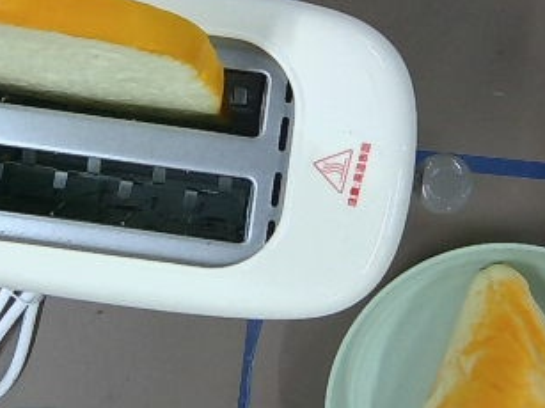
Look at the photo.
Q1. Identify the one closer to the camera: point <141, 61> or point <426, 94>.
A1. Point <141, 61>

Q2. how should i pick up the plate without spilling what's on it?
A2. hold it by the rim and keep it level so the food doesn't slide off.

Q3. What is the distance between the camera and the toaster at <132, 144>?
A3. 319mm

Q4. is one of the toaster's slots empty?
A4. yes, the lower slot has nothing in it.

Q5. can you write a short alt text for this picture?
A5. a white toaster with a slice of bread in one slot, next to a pale green plate holding another piece of bread.

